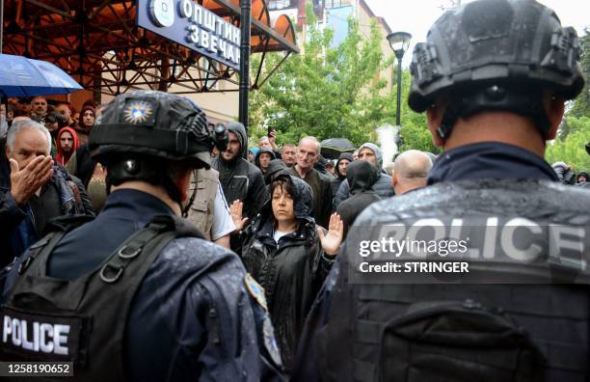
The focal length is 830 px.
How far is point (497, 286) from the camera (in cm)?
246.5
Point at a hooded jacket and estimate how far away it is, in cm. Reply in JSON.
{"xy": [286, 266], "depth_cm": 363.1}
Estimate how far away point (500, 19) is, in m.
2.515
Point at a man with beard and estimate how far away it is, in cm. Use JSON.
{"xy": [240, 173], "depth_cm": 419.7}
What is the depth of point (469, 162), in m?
2.522
